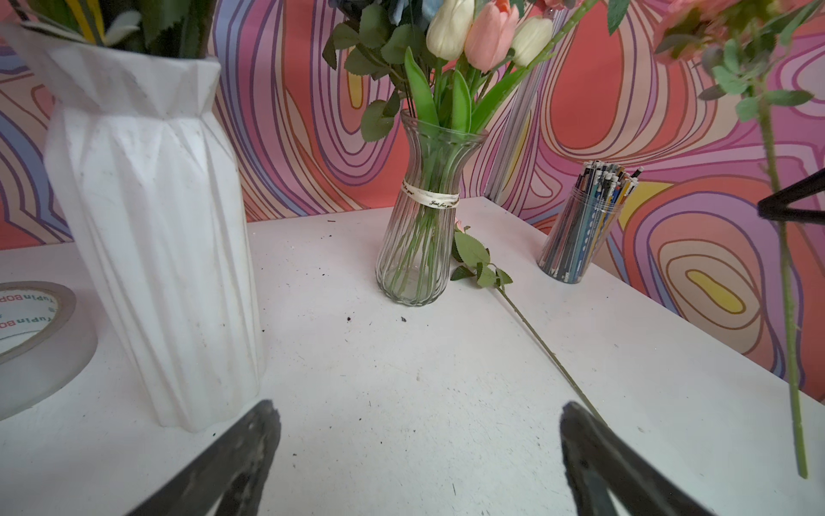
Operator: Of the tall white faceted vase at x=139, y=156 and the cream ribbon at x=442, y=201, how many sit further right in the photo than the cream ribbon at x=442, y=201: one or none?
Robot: none
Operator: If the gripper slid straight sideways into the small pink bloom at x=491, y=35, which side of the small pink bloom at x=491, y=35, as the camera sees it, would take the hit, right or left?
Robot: left
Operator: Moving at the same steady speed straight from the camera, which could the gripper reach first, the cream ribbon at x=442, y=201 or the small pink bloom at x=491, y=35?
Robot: the small pink bloom
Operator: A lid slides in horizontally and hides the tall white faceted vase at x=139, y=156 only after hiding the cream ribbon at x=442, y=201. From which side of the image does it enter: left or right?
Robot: right
